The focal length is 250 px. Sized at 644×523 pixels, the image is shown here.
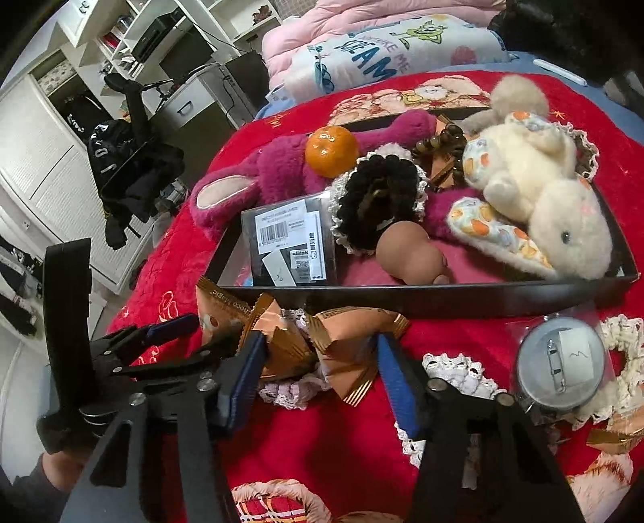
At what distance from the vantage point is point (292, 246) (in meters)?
0.170

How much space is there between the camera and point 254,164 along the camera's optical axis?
0.672 feet

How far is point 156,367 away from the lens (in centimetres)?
11.8

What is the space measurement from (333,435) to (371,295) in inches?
3.26

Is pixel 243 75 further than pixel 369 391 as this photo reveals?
Yes

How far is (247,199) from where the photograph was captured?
20.4 cm

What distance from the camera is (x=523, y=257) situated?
97 millimetres

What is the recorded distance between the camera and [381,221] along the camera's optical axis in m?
0.166

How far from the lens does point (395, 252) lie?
136 mm

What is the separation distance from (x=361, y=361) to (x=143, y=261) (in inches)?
87.96

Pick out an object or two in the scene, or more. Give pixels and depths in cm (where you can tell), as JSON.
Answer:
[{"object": "pink lace scrunchie", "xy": [282, 392]}, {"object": "round grey tin", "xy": [560, 366]}, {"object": "gold-edged packet", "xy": [350, 350], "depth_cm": 11.8}, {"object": "black tray", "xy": [403, 298], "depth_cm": 12.4}, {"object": "white lace scrunchie", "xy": [455, 378]}]

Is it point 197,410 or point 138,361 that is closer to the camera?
point 197,410

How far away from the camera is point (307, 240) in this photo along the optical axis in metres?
0.164

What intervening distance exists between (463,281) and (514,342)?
0.051 m

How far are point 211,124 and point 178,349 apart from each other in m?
1.314

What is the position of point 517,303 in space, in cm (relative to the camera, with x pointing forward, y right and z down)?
(10.1, 10.5, 1.7)

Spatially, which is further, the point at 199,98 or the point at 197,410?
the point at 199,98

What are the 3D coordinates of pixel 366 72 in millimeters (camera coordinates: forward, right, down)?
(438, 107, -476)
